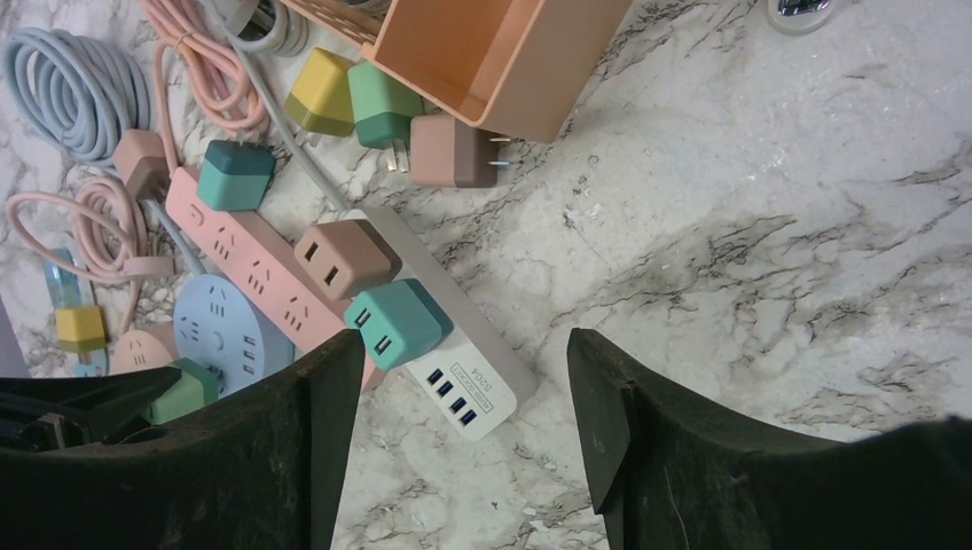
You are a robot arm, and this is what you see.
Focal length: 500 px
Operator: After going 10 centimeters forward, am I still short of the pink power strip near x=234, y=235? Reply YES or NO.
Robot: YES
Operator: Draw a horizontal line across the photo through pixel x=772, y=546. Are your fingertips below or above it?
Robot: above
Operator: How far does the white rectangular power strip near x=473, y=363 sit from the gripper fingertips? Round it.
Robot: 14 centimeters
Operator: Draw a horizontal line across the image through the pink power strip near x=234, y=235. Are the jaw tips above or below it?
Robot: below
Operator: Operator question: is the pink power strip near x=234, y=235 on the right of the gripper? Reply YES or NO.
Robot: NO
